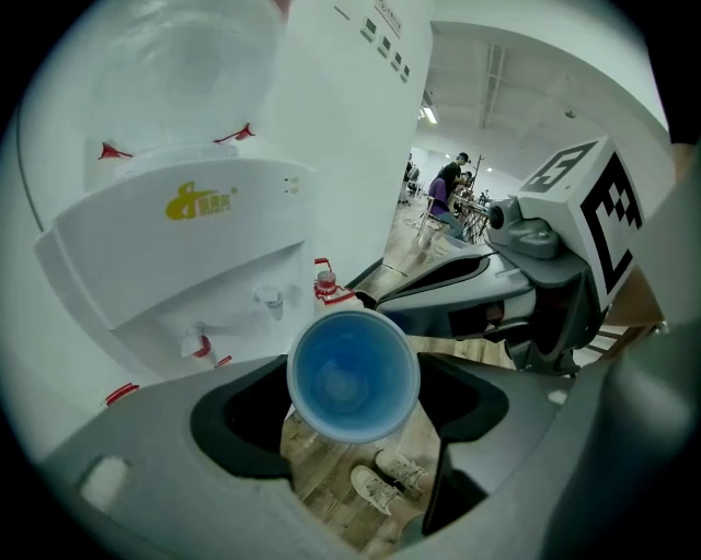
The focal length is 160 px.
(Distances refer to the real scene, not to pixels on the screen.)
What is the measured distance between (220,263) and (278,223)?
0.076m

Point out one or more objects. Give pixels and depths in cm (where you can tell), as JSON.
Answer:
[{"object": "white water dispenser", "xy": [186, 251]}, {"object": "blue plastic cup", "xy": [352, 376], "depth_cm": 11.1}]

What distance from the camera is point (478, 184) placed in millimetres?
3950

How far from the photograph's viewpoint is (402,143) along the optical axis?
35.05 inches

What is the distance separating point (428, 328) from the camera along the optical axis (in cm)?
10.2

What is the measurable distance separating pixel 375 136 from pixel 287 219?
78.2 cm

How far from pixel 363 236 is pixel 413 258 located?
3.624 ft

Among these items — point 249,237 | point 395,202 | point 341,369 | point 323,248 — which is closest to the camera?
point 341,369

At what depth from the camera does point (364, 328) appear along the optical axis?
110 mm

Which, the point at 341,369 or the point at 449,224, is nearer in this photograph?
the point at 341,369

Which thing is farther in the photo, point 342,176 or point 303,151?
point 342,176

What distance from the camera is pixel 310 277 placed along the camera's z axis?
0.286 m

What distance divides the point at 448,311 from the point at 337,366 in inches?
3.33

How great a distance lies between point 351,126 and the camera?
504 millimetres

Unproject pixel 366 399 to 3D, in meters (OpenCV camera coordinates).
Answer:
(0.009, 0.088, 0.103)

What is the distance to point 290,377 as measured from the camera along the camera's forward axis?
7.8 cm

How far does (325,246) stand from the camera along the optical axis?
756 millimetres

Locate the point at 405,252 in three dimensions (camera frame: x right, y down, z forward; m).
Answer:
(0.664, -0.326, 2.057)
